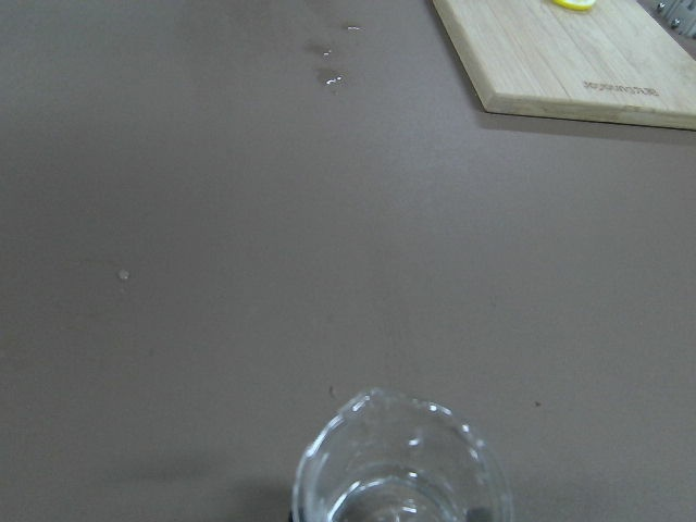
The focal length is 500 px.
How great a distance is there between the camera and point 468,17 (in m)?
0.432

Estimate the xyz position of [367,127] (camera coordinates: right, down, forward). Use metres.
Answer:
(0.012, -0.088, 0.336)

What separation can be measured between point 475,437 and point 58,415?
166 mm

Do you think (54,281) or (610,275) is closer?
(54,281)

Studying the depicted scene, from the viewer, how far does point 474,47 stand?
1.315 ft

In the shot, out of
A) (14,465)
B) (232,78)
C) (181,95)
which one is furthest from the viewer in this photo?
(232,78)

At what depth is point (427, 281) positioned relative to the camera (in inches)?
10.39

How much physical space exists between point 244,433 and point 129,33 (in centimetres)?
29.6

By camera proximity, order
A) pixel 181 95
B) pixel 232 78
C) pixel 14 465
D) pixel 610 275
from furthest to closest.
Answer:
pixel 232 78
pixel 181 95
pixel 610 275
pixel 14 465

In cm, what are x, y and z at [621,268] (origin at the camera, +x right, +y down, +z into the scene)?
(16.2, 0.5, 29.9)

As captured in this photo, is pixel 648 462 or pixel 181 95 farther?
pixel 181 95

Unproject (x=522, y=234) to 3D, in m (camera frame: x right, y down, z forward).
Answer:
(0.104, -0.015, 0.301)

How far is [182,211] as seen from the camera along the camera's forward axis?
26.1 centimetres

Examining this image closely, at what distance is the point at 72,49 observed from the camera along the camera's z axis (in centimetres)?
32.7

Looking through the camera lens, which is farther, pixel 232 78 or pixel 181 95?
pixel 232 78

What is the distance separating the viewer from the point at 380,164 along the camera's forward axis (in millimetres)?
315

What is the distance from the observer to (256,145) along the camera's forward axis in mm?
304

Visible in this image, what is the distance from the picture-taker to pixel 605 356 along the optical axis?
0.256m

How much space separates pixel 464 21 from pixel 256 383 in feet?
1.182

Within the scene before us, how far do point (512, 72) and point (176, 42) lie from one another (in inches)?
9.82

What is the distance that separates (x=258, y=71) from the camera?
35.2cm

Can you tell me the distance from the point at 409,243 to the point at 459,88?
173 mm

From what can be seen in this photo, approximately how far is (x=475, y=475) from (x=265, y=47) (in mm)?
319
